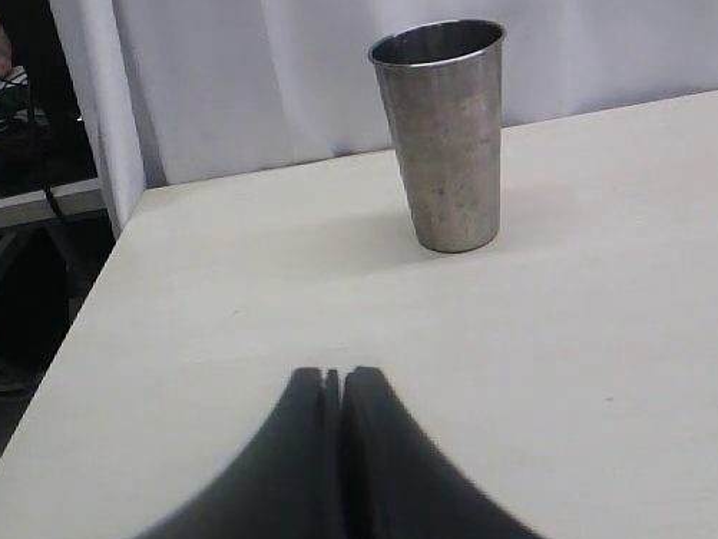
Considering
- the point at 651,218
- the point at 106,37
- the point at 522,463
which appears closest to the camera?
the point at 522,463

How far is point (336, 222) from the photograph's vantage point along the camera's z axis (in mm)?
582

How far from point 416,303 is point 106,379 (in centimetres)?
20.7

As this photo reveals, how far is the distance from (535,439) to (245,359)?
7.41 inches

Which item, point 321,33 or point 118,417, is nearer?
point 118,417

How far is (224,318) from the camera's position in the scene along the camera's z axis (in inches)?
19.33

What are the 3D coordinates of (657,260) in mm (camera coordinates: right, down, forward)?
(190, -6, 457)

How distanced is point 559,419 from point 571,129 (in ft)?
1.205

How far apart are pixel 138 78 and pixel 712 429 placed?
54.8cm

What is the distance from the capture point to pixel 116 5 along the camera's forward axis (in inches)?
24.33

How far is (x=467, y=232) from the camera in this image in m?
0.500

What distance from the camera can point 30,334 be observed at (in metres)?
1.633

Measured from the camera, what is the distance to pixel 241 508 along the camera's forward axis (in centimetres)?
7.4

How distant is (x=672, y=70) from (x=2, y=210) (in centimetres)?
69.7

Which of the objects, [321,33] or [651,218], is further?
[321,33]

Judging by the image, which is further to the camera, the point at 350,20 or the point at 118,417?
the point at 350,20

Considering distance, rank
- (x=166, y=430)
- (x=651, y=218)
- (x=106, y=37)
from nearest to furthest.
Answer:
(x=166, y=430) < (x=651, y=218) < (x=106, y=37)

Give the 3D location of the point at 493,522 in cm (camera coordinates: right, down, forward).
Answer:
(1.4, 2.5, 7.2)

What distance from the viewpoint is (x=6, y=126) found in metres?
0.936

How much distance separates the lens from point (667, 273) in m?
0.443

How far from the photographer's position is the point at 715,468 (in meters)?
0.319

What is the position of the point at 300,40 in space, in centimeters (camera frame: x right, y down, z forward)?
(-5.3, -20.6, 63.5)

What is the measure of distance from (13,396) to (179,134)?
46.33 inches
